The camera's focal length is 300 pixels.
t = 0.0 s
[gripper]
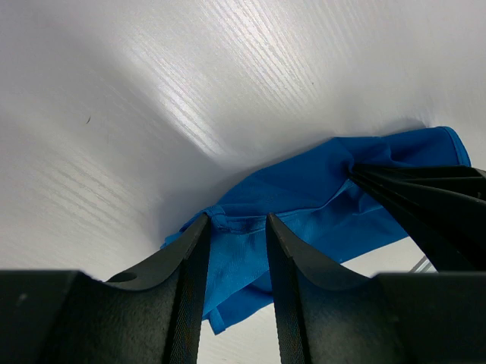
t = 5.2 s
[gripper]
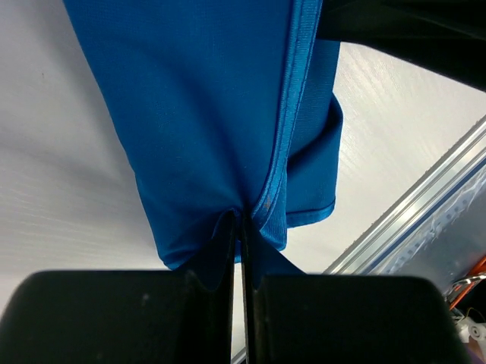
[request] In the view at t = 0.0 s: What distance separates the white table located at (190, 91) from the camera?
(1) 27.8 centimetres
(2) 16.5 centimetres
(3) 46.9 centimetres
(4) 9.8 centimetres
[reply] (2) 16.5 centimetres
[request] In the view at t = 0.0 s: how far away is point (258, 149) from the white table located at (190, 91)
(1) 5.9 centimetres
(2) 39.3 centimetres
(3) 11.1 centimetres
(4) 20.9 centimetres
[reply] (1) 5.9 centimetres
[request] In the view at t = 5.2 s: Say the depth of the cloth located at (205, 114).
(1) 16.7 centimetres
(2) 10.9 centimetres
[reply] (2) 10.9 centimetres
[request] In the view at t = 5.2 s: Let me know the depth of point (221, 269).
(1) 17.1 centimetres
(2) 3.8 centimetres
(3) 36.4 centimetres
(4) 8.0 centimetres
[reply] (4) 8.0 centimetres
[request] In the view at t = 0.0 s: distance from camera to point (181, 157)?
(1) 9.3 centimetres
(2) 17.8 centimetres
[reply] (2) 17.8 centimetres
